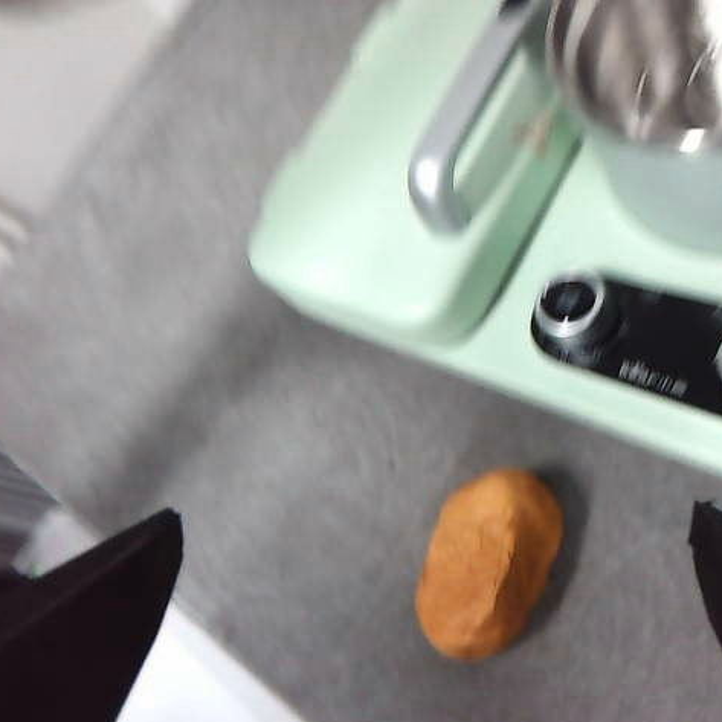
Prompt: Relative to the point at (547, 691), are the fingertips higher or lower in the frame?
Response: higher

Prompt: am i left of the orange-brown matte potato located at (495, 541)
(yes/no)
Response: yes

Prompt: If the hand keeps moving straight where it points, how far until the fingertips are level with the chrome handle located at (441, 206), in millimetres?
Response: 228 mm

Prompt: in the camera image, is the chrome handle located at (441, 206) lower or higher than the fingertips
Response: higher

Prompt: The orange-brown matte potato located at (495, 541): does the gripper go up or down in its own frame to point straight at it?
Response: down

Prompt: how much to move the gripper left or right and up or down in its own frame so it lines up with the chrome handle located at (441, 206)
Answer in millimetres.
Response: 3 mm right and 24 mm up

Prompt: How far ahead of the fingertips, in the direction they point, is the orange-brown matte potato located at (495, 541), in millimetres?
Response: 159 mm

